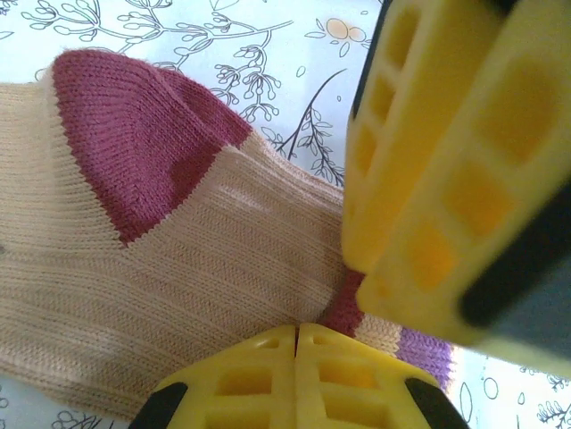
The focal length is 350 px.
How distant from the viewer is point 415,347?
0.092 m

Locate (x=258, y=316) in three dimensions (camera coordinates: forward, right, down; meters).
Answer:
(0.092, -0.008, 0.027)

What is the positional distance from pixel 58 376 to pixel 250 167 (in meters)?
0.073

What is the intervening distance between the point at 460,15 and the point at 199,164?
0.078 meters

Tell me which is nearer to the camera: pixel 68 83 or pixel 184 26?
pixel 68 83

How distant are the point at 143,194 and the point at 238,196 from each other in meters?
0.026

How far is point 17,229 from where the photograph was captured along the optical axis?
0.086 meters

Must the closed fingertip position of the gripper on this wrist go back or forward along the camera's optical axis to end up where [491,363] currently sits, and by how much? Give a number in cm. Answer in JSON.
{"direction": "forward", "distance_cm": 2.5}

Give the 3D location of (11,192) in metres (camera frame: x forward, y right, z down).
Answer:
(0.090, -0.073, -0.006)

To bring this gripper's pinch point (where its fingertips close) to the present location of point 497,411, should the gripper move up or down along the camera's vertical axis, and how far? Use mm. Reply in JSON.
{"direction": "down", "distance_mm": 30}

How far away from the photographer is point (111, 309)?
0.083m

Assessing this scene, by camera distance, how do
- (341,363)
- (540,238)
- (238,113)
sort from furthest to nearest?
(238,113) → (341,363) → (540,238)

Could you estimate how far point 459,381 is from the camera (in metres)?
0.113

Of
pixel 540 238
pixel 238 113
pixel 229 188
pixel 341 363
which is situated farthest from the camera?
pixel 238 113

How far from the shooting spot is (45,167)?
0.292ft

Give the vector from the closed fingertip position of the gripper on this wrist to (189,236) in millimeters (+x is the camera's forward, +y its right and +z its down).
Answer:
(2, -29, -28)

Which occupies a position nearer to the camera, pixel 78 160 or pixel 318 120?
pixel 78 160

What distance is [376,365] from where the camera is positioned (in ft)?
0.225

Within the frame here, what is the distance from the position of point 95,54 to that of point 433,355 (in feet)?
0.387

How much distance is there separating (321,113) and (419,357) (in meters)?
0.095

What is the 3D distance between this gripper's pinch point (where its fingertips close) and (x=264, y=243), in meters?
0.028

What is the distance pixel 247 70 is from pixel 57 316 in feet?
0.354

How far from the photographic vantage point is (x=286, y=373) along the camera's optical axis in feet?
0.219

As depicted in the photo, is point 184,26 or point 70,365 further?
point 184,26

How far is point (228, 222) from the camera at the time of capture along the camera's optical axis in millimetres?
100

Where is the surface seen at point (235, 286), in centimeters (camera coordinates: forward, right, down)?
(9.4, -1.4, 1.9)

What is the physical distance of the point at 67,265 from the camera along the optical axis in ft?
0.280
